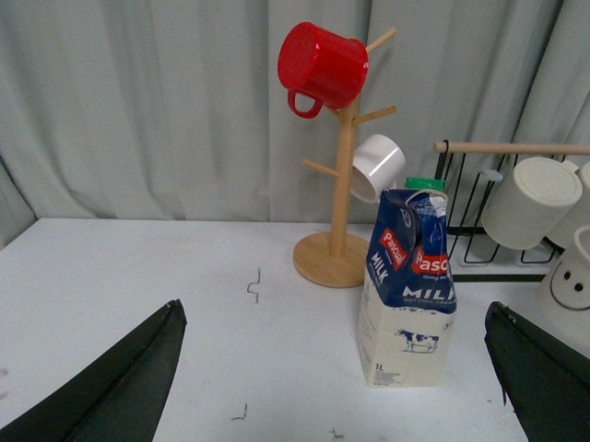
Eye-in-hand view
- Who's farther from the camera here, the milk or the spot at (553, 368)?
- The more distant is the milk.
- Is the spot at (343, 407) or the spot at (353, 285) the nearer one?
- The spot at (343, 407) is the nearer one.
